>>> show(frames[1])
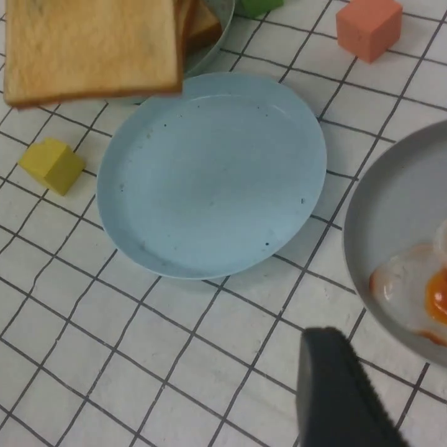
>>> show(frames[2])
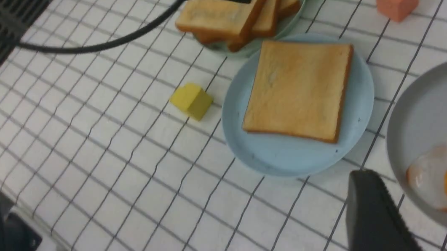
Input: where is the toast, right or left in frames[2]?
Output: Right
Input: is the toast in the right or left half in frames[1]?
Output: Left
